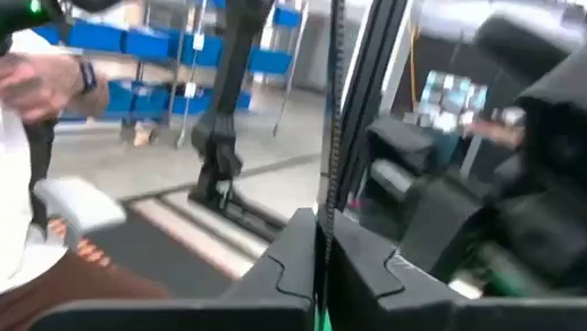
Relative to the camera, the spot at (x=181, y=135) sits at a depth of 370.1 centimeters.
Seen from the camera, the spot at (x=466, y=195) lies at a depth of 15.4 centimeters.
The spot at (x=475, y=167) is at a depth of 246.4 centimeters.
From the camera, the spot at (x=159, y=197) is more distant than the spot at (x=320, y=242) by 240.8 centimeters.
Along the camera's viewing axis, the spot at (x=282, y=246) is 7.8 centimeters out.
From the viewpoint of this photo, the spot at (x=378, y=58) is 47.9 centimeters away.
